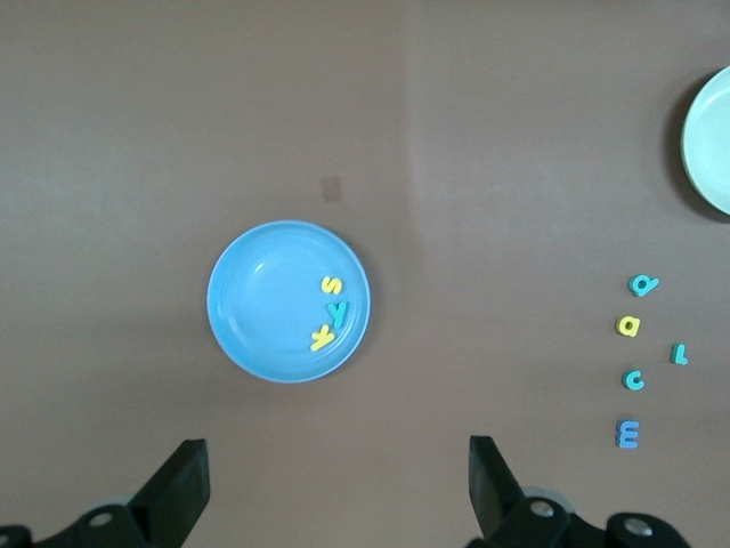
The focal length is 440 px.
the blue plate at (257, 304) left-right relation to gripper	left
